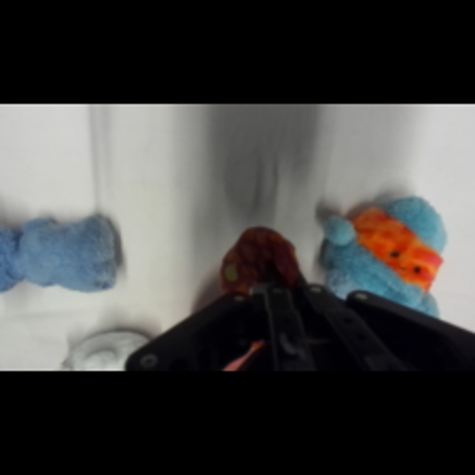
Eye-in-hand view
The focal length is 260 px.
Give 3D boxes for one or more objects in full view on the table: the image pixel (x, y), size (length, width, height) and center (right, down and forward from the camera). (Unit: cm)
blue plush toy: [391, 251]; [11.2, 11.1, 7.1]; [14.5, 1.4, 27.1] cm

